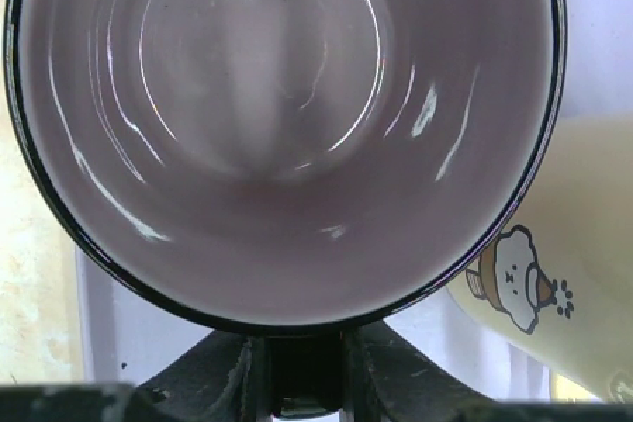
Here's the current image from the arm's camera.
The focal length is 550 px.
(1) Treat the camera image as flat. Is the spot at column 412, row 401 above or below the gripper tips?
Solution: below
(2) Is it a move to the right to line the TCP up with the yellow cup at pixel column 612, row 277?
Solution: yep
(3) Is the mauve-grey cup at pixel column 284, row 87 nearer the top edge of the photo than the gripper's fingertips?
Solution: yep
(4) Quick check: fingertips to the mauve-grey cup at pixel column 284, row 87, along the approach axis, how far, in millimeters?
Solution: about 25 millimeters
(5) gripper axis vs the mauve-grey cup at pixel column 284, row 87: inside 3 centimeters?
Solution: nope
